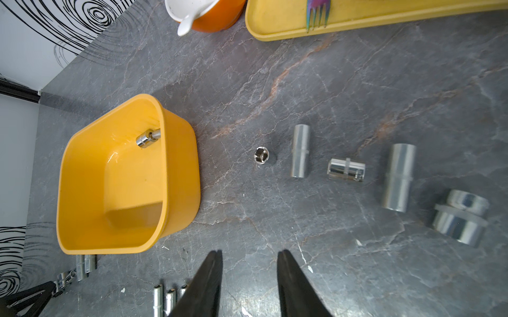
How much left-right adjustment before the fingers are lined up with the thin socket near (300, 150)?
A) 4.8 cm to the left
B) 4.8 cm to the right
B
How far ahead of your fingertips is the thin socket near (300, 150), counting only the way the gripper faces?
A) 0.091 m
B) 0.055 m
A
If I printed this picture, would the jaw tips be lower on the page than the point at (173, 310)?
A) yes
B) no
B
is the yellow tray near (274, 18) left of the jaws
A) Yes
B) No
B
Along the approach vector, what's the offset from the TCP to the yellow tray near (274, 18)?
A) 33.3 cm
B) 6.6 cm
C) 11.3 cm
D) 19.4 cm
D
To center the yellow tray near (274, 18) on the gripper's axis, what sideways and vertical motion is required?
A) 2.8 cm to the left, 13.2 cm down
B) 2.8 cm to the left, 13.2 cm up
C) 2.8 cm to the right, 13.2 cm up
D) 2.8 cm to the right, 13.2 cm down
C
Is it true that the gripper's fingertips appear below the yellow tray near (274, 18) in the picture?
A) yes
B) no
A
